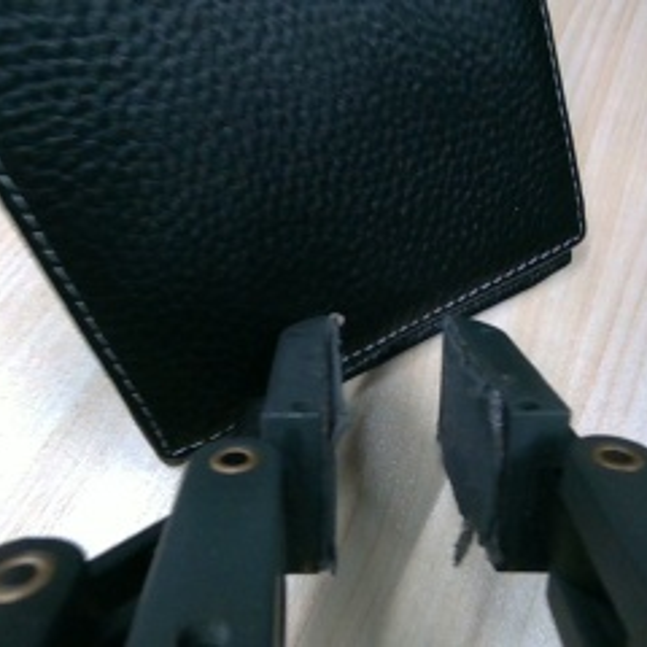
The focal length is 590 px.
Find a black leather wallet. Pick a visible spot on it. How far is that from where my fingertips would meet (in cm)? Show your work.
Where the fingertips would meet: pixel (392, 362), depth ≈ 11.4 cm
Black leather wallet: pixel (268, 163), depth ≈ 10.6 cm
Forward = object depth − fingertip depth = 10.6 − 11.4 = -0.8 cm
Right of the fingertips ≈ -2.3 cm
Down from the fingertips ≈ -3.7 cm
Total distance = √(forward² + right² + down²) = √((-0.8)² + (-2.3)² + (-3.7)²) = 4.4 cm
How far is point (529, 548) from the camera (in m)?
0.07
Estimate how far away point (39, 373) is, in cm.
12.7
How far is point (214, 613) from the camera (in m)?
0.05
